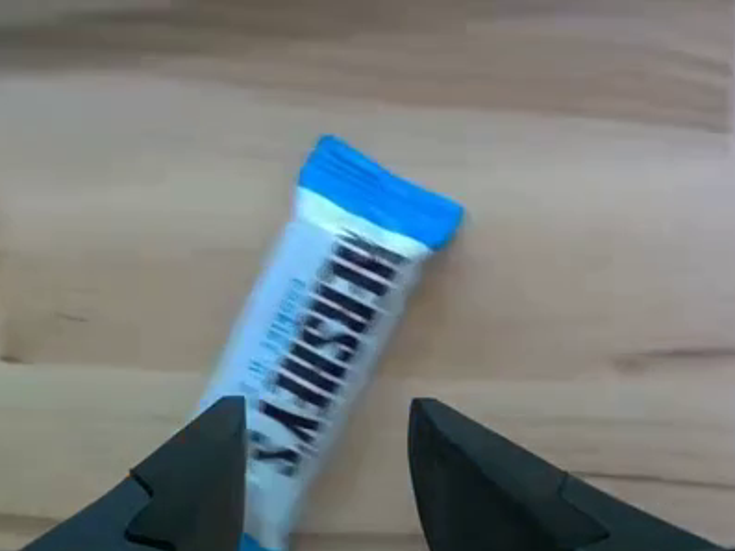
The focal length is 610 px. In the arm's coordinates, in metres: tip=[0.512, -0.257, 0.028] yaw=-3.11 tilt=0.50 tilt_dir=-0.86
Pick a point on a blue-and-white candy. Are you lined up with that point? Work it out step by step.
Blue-and-white candy: pixel (328, 333)
Going straight down, the gripper lands at: (368, 418)
Error right in the picture ≈ -0.006 m
Error up in the picture ≈ 0.018 m
Picture right, in the arm's axes = (cos(yaw), sin(yaw)) = (cos(-3.11), sin(-3.11)) = (-1.000, -0.032)
Picture up, in the arm's axes = (-sin(yaw), cos(yaw)) = (0.032, -1.000)
Move = error right × picture right + error up × picture up = -0.006 × (-1.000, -0.032) + 0.018 × (0.032, -1.000) = (0.007, -0.018) m
New position = tip + move = (0.512, -0.257) + (0.007, -0.018) = (0.519, -0.275) m
Distance to move = √(0.007² + (-0.018)²) = 0.019 m
Lined up (within 0.02 m)? 0.019 < 0.02, so yes
